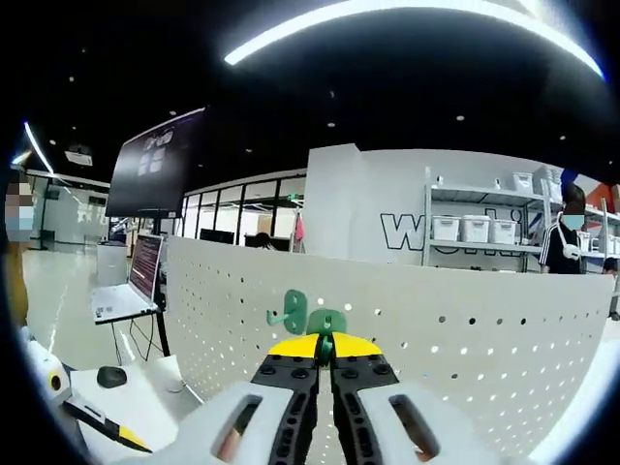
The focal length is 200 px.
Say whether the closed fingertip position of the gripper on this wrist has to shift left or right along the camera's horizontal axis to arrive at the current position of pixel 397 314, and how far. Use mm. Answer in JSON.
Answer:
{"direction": "right", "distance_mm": 48}

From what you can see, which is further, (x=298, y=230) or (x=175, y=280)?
(x=298, y=230)

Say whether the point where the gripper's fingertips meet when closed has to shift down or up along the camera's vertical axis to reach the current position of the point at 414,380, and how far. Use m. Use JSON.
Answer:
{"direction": "down", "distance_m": 0.066}

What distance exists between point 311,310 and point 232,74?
2.559 meters

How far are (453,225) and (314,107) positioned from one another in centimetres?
212.8

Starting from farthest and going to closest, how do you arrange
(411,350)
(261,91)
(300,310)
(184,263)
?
1. (261,91)
2. (184,263)
3. (300,310)
4. (411,350)

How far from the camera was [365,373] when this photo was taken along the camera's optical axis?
6.9cm

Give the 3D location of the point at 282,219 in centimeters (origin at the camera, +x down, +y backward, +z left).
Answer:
(-35.6, -386.3, 75.1)

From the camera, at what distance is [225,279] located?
0.238 m

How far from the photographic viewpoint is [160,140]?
485mm

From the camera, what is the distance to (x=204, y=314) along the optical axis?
0.858 ft

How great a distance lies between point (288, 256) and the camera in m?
0.194

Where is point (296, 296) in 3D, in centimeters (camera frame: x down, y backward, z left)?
(5.6, -18.7, 2.3)

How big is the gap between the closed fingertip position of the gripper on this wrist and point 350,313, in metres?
0.038

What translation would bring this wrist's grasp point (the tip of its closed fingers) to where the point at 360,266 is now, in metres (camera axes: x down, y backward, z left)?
(-0.032, -0.034, -0.020)

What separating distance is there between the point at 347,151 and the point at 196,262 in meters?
2.842

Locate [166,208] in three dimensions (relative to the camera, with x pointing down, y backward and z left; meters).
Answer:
(-0.083, -0.454, 0.441)

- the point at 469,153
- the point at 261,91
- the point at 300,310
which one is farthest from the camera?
the point at 469,153

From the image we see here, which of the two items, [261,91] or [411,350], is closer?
[411,350]

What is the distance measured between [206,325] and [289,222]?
3.584 m

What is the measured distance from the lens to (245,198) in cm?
424.1

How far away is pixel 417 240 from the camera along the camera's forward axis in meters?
2.379

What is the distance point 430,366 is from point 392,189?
267.4cm

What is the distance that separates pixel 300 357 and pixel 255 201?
14.461 ft

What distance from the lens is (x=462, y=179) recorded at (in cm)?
209.9

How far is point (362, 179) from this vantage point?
8.956 ft

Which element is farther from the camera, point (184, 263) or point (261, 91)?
point (261, 91)
